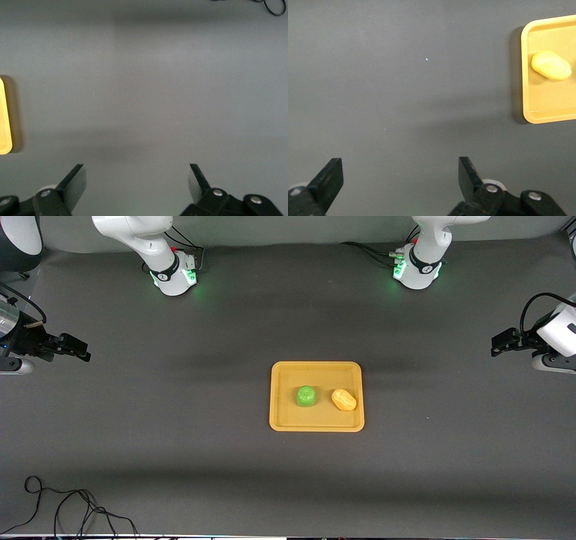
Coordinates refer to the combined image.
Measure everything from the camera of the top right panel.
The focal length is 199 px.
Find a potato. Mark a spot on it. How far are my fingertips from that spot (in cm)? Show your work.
Where the fingertips would meet: pixel (401, 170), depth ≈ 16.4 cm
Potato: pixel (551, 66), depth ≈ 46.8 cm
Ahead = object depth - fingertip depth = 46.8 - 16.4 = 30.4 cm
Right of the fingertips ≈ 33.9 cm
Down from the fingertips ≈ -13.0 cm
Straight-line distance = √(ahead² + right² + down²) = √(30.4² + 33.9² + (-13.0)²) = 47.4 cm
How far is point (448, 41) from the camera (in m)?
0.514
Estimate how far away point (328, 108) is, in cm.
55.4
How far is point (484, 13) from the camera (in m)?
0.499
